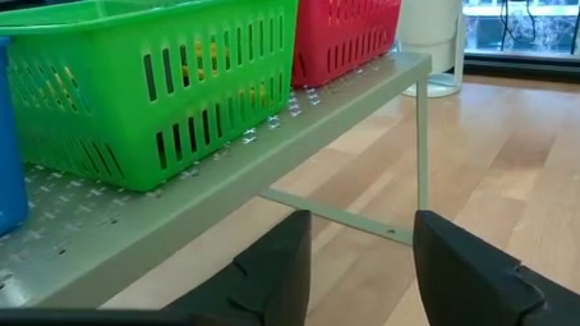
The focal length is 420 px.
Depth comparison of point (8, 253) and point (479, 191): the farther is point (479, 191).
In the comparison between point (92, 101) and point (385, 114), the closer to the camera is point (92, 101).
Checking point (138, 166) against point (372, 33), the one with less depth is point (138, 166).
A string stretched from point (138, 166) to point (8, 253) would measure 4.4 cm.
The z-distance from the camera to point (413, 284) is 29.5 cm.
